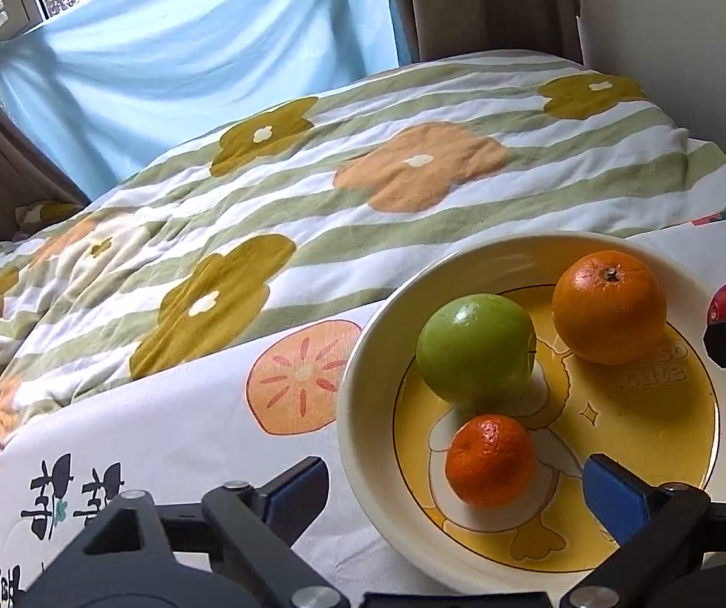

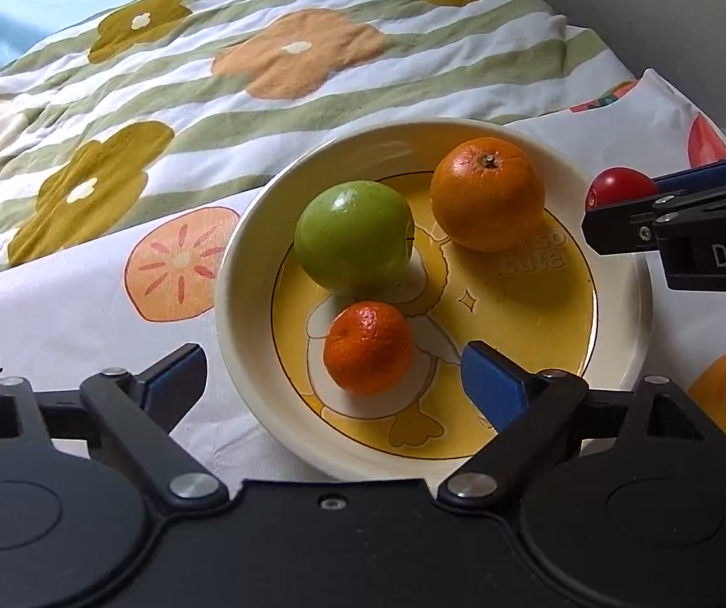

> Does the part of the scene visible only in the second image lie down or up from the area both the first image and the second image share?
down
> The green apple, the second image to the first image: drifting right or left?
right
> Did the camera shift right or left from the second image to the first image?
left
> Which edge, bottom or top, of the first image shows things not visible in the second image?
top
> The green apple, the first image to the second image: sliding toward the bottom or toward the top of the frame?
toward the top
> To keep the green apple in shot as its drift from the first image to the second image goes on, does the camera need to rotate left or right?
left
